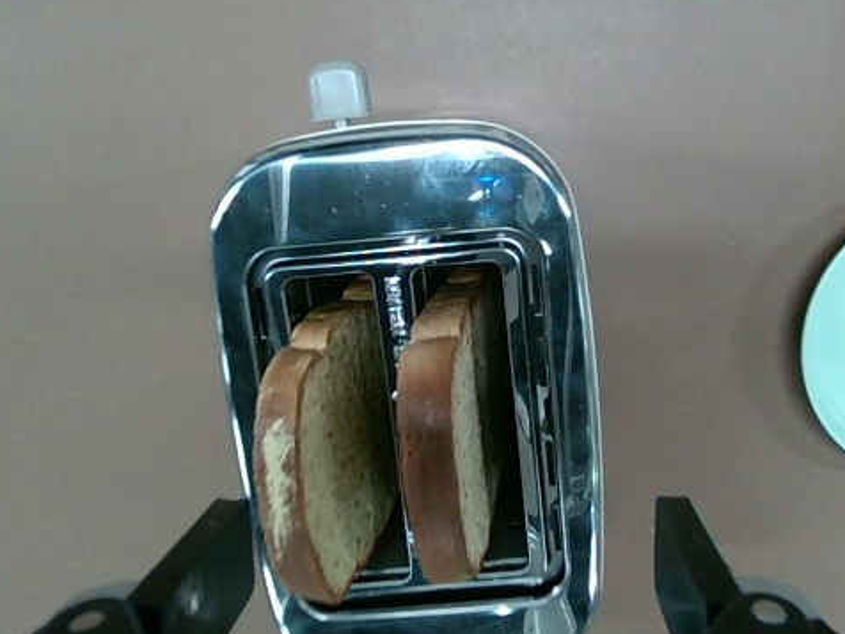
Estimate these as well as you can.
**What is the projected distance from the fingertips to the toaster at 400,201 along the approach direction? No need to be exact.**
approximately 11 cm

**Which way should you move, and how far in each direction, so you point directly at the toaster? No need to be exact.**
left by 3 cm; up by 7 cm

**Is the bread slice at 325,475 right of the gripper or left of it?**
left

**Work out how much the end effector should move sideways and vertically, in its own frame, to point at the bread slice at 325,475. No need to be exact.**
left by 6 cm; down by 3 cm

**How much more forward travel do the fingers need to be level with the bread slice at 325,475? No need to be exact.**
approximately 9 cm

